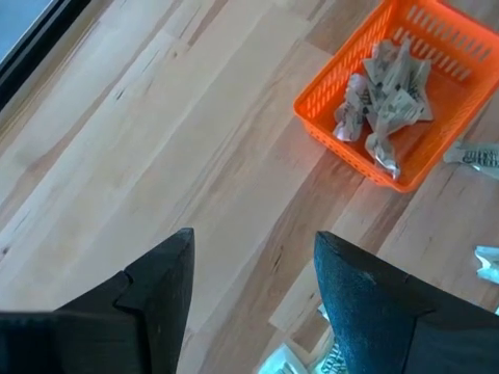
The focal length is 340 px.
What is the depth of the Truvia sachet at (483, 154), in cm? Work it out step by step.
Actual span ≈ 2.8 cm
Opposite edges: (478, 171), (488, 143)
Span in pixels = √((488 − 478)² + (171 − 143)²) = 30 px
Distance from the camera = focal length × actual span / span in pixels = 340 × 2.8 / 30 = 31.7 cm
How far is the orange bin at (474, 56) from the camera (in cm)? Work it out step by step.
Actual span ≈ 11.5 cm
Opposite edges: (350, 37), (464, 129)
Span in pixels = √((464 − 350)² + (129 − 37)²) = 146 px
Distance from the camera = focal length × actual span / span in pixels = 340 × 11.5 / 146 = 26.8 cm
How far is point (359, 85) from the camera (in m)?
0.301
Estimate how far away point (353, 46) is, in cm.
28.7
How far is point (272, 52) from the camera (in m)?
0.350
